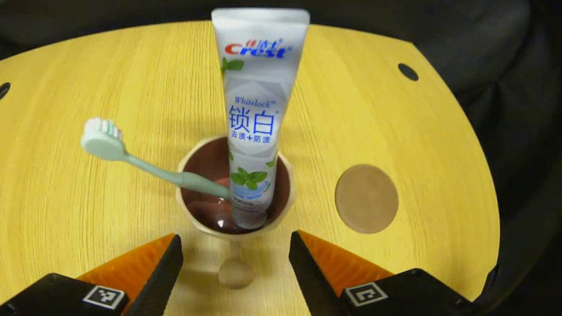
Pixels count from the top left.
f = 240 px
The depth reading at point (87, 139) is 8.1 cm.
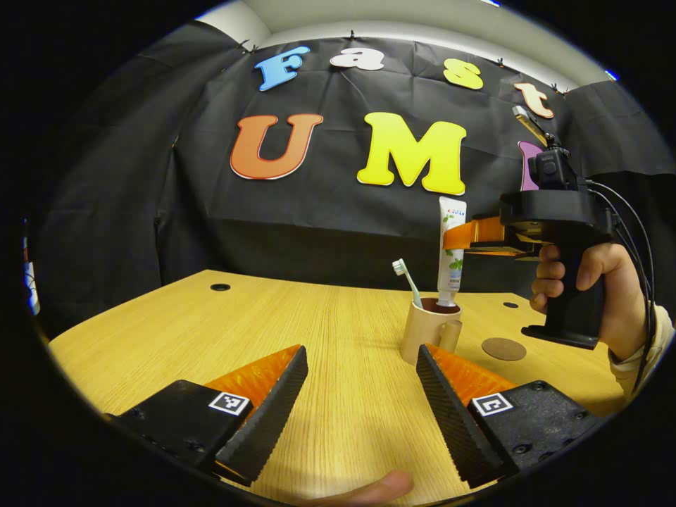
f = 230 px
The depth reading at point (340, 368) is 25.1 cm.
